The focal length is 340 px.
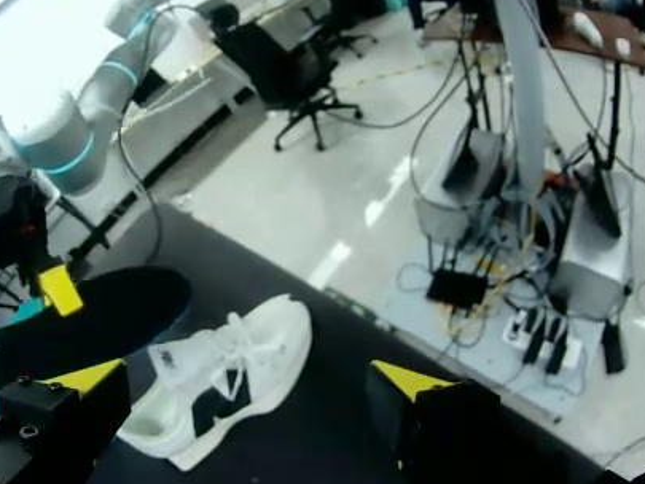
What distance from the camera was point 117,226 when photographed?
278.2 cm

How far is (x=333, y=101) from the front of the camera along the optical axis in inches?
91.97

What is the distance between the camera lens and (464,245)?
1.116 m

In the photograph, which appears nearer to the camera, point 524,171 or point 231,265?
point 231,265

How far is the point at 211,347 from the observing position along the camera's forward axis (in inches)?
14.13

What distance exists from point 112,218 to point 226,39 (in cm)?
215.9

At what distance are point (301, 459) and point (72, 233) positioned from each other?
320.9 centimetres

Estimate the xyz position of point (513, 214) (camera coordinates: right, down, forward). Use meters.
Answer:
(0.692, -0.093, 1.063)

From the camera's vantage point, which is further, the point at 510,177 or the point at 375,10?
the point at 375,10

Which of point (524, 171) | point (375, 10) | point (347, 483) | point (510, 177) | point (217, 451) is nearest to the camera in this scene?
point (347, 483)

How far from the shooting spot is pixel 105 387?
0.076m

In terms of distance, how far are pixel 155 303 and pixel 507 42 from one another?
2.830ft

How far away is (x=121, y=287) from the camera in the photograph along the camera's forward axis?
247mm

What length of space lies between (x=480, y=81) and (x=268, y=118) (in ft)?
6.863

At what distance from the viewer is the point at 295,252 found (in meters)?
1.671

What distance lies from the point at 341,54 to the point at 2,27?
133.35 inches

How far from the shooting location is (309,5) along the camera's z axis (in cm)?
307.6

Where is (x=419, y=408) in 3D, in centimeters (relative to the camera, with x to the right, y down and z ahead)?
(2.6, 4.1, 7.5)

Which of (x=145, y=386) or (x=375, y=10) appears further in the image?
(x=375, y=10)

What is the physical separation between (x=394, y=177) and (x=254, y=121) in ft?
5.714

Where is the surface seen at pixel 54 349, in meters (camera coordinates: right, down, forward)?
(-0.198, 0.085, 0.186)

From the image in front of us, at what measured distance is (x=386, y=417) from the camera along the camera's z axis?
0.298ft

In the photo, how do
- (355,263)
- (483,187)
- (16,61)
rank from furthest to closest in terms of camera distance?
(16,61) > (355,263) > (483,187)
